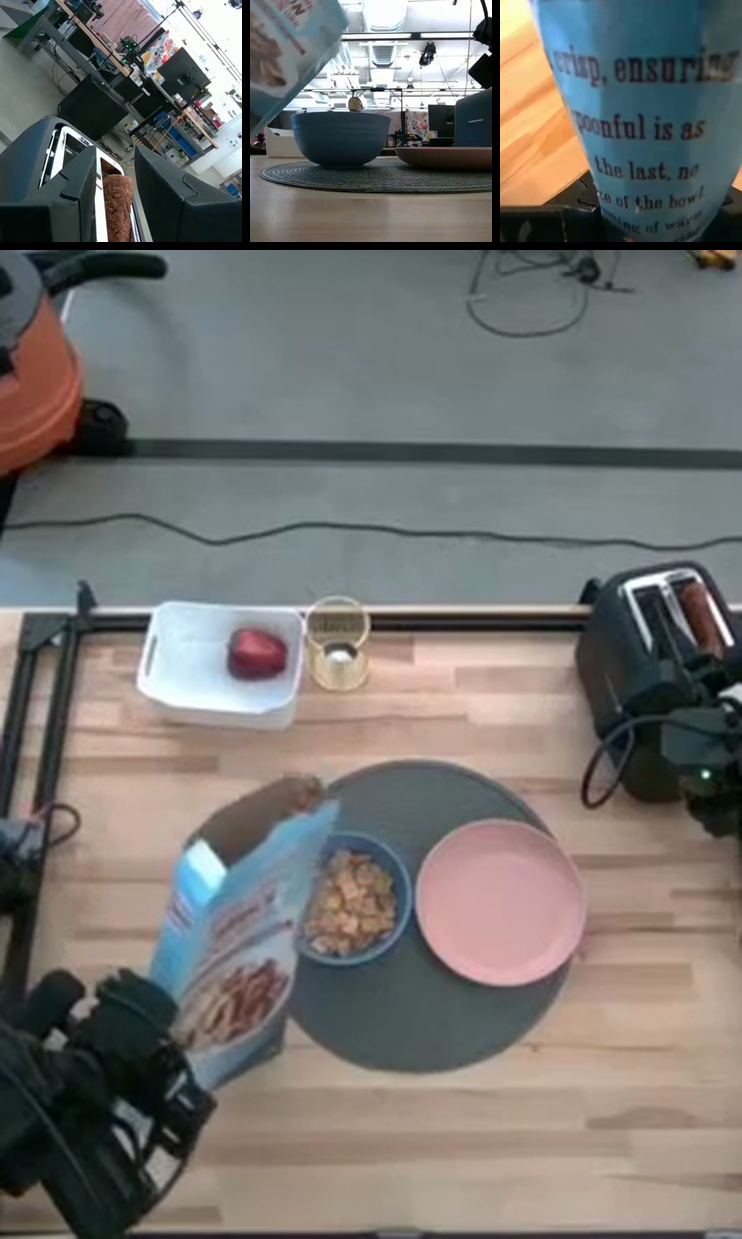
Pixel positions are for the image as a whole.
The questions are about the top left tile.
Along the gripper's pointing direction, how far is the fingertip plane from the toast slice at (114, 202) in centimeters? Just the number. 6.3
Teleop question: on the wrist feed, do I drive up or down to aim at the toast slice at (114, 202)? down
